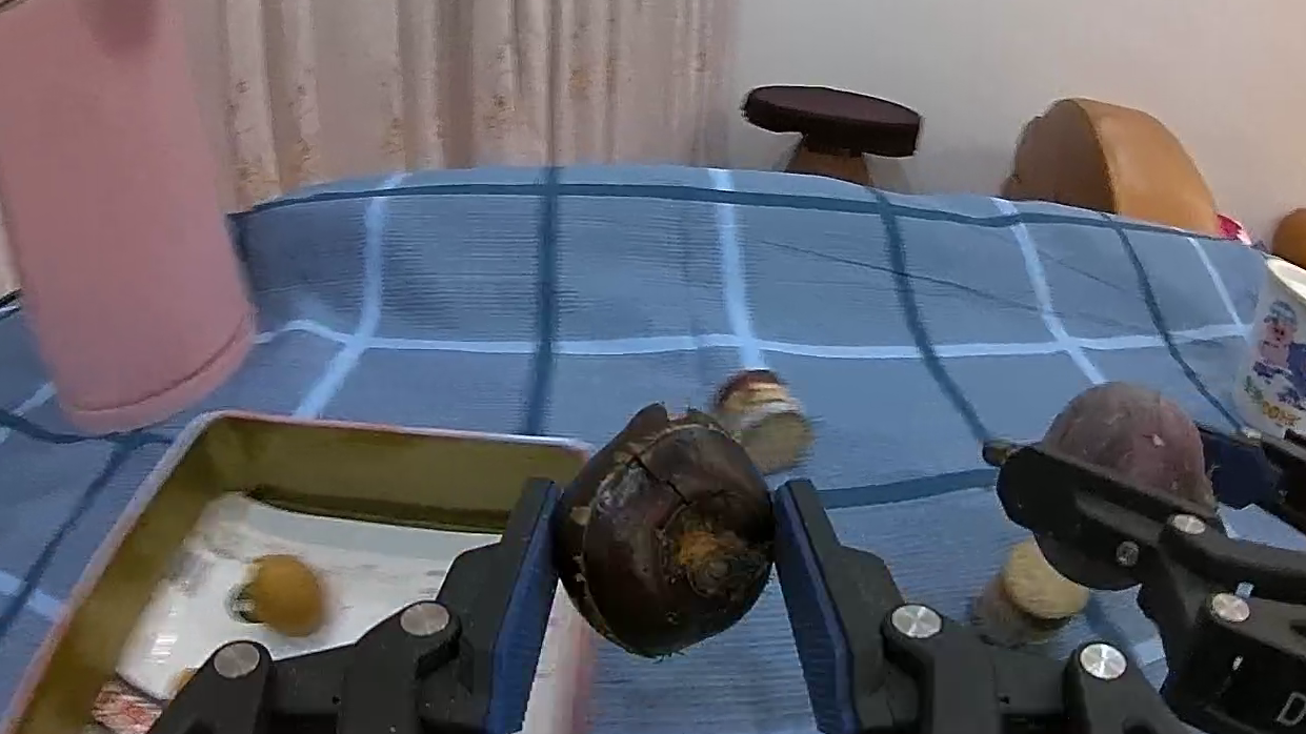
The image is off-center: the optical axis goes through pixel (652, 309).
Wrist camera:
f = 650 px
Input: in camera coordinates (x right, y down, z forward), what is the position of the pink kettle? use centimeters.
Output: (-24.7, -1.6, 22.6)
